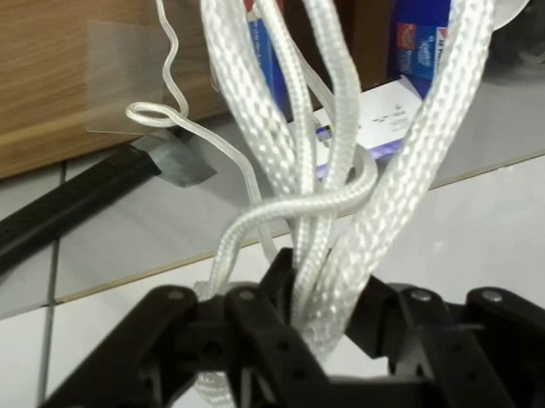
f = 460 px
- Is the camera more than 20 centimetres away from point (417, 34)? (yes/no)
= Yes.
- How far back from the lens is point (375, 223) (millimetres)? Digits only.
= 141
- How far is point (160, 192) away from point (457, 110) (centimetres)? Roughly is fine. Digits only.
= 43
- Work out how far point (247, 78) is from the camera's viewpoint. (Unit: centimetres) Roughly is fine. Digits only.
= 14
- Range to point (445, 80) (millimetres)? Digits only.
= 137
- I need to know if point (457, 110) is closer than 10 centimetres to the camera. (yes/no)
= No.
